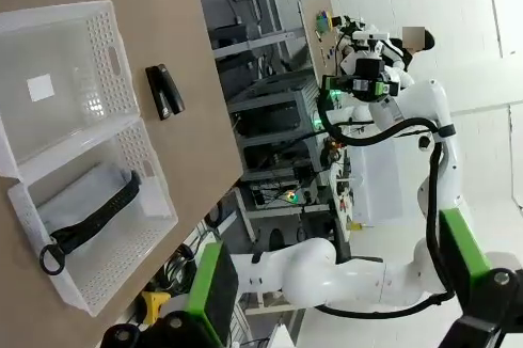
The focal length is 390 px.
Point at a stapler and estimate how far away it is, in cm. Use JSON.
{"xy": [164, 91], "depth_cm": 78.1}
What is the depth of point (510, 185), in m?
3.634
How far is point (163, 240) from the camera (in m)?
0.736
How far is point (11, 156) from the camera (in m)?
0.371
